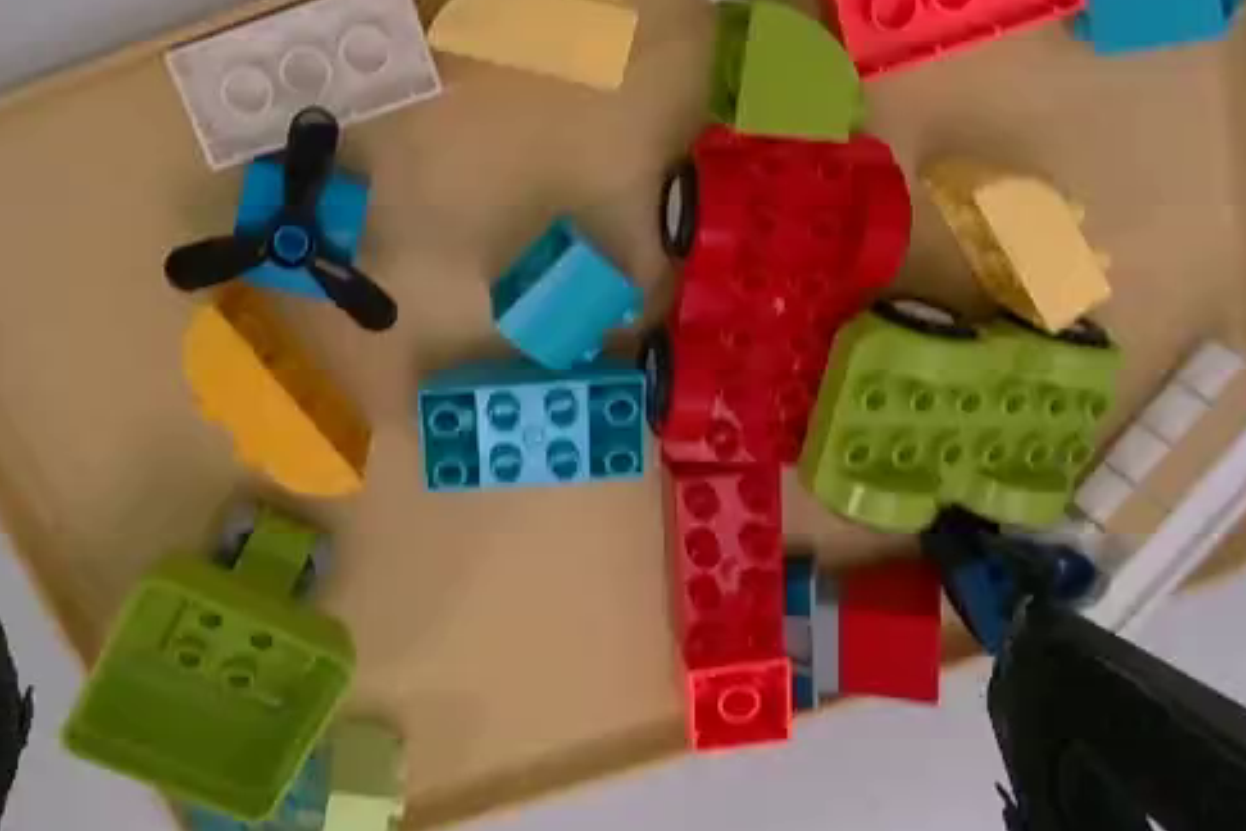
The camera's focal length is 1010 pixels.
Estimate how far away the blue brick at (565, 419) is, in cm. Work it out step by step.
Physical size ≈ 6.3 cm
Endpoints: (419, 429), (644, 414)
Size in pixels = √((644 − 419)² + (429 − 414)²) = 225 px
Depth = focal length × physical size / size in pixels = 1010 × 6.3 / 225 = 28.3 cm
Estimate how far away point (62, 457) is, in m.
0.300
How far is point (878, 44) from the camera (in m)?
0.263
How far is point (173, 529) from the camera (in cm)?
30.9
